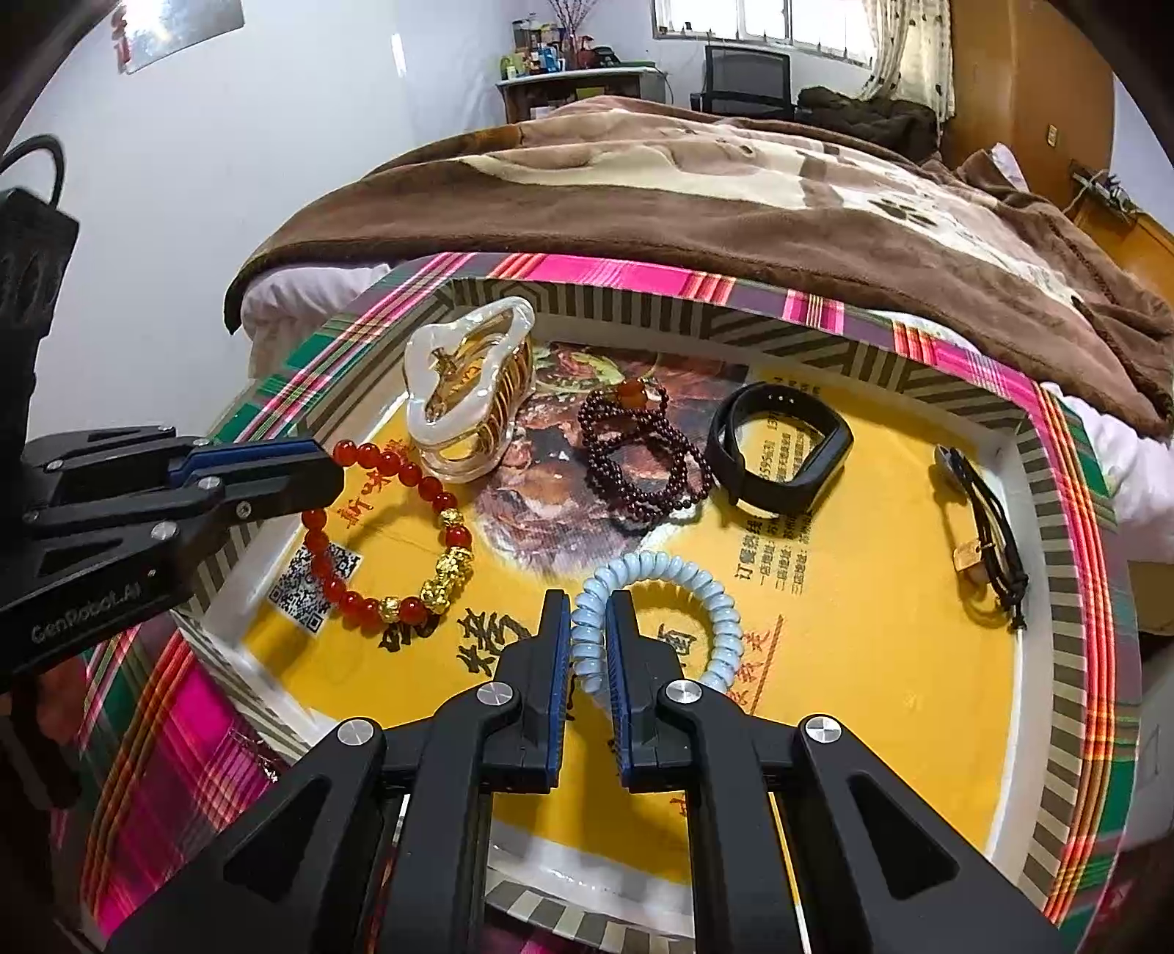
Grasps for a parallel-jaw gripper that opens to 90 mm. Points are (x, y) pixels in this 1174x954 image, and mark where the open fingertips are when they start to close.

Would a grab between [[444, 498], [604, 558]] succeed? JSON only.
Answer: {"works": false, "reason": "finger_hits_object"}

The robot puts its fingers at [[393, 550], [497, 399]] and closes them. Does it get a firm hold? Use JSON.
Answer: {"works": false, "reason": "finger_hits_object"}

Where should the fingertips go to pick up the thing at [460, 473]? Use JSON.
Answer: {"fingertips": [[395, 434], [517, 473]]}

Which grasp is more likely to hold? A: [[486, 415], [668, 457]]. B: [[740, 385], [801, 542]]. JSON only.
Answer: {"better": "B", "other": "finger_hits_object"}

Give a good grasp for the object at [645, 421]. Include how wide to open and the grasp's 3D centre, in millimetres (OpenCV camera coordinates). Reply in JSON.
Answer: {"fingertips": [[737, 386], [744, 531]], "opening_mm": 78, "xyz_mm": [64, -18, 174]}

